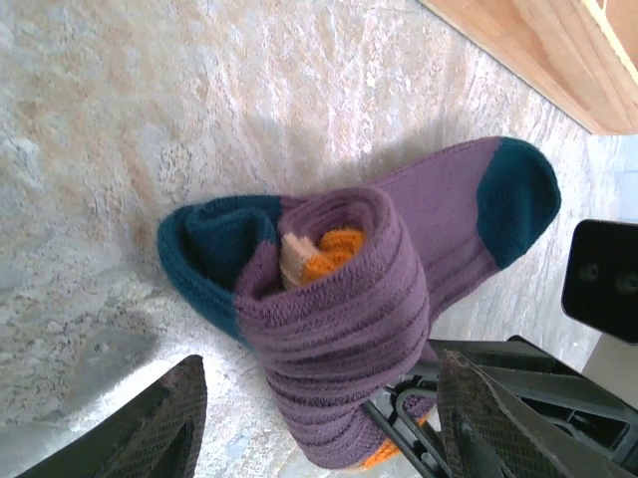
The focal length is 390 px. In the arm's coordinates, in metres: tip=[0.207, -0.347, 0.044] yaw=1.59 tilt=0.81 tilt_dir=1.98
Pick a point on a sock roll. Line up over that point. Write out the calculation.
Sock roll: at (339, 299)
Spot straight below the gripper: (314, 370)
Gap right in the image ≈ 0.001 m
Gap up in the image ≈ 0.021 m
Image right, in the arm's axes = (cos(yaw), sin(yaw)) = (cos(1.59), sin(1.59)) = (-0.019, 1.000)
Image up, in the arm's axes = (-sin(yaw), cos(yaw)) = (-1.000, -0.019)
Move = gap right · image right + gap up · image up = 0.001 · (-0.019, 1.000) + 0.021 · (-1.000, -0.019) = (-0.021, 0.001) m
New position = tip + move = (0.207, -0.347) + (-0.021, 0.001) = (0.186, -0.346) m
Distance to move = √((-0.021)² + 0.001²) = 0.021 m
Lined up to begin with (within 0.02 m)? 0.021 ≥ 0.02, so no
